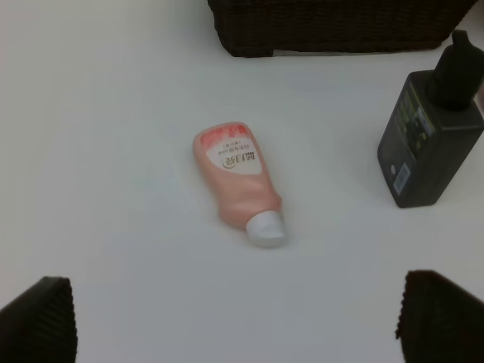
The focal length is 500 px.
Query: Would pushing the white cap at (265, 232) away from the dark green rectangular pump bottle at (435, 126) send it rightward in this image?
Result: No.
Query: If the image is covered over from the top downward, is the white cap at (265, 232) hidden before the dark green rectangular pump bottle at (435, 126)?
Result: No.
